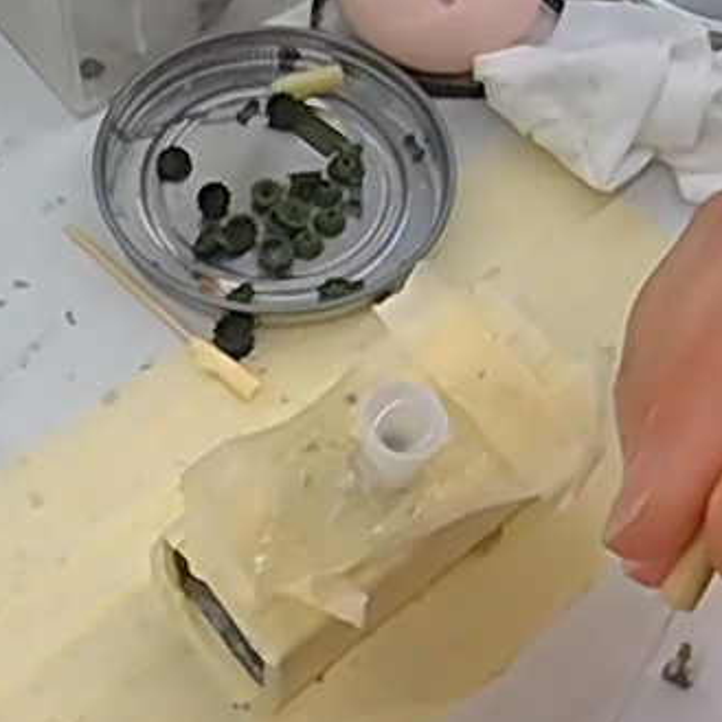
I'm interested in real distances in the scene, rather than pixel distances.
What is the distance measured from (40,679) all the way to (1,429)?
52 mm

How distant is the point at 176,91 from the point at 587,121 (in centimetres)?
9.8

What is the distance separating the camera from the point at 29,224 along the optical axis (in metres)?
0.275

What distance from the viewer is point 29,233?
0.897 feet

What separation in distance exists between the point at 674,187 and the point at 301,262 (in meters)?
0.089

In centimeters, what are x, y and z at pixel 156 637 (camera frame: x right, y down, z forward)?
(-3.8, 5.1, 23.2)

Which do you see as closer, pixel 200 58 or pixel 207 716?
pixel 207 716

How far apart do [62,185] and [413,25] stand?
9.0 centimetres

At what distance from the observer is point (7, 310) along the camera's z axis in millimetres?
263

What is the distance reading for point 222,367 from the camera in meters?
0.258

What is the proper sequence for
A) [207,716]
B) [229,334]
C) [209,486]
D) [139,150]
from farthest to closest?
[139,150], [229,334], [207,716], [209,486]

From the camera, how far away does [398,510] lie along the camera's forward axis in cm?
21.5

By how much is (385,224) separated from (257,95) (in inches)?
1.86

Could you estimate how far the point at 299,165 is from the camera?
0.287m

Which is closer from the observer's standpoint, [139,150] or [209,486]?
[209,486]

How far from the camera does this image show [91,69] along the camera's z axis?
0.969ft

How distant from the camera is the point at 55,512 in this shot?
0.796ft

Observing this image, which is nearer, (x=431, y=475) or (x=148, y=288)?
(x=431, y=475)

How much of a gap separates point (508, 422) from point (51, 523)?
0.091 m

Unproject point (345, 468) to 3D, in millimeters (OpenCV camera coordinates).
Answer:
(-3, 19, 217)

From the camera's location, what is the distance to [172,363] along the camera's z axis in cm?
25.9

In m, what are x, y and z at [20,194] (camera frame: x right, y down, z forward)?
(-0.078, -0.038, 0.278)

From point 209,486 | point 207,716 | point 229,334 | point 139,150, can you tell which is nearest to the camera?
point 209,486
